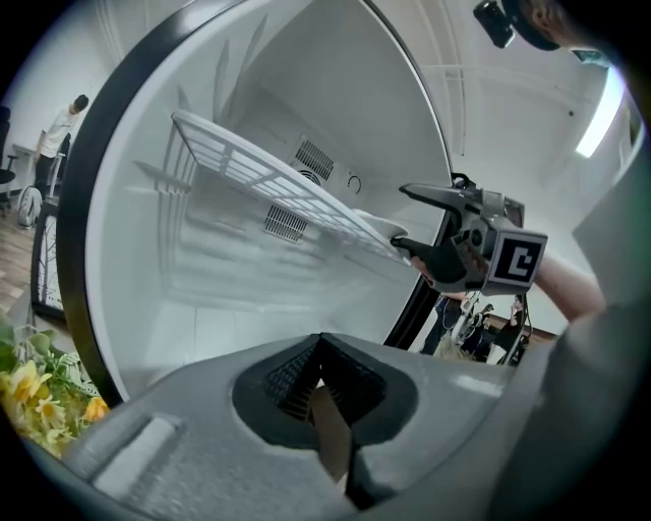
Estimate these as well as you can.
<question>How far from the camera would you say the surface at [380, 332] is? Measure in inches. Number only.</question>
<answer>11.4</answer>
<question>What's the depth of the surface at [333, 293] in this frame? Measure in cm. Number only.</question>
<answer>39.7</answer>
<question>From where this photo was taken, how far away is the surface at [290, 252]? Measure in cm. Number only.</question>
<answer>32.5</answer>
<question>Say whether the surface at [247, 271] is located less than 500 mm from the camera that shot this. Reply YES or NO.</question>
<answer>YES</answer>
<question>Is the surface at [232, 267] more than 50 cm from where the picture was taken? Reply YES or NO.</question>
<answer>NO</answer>
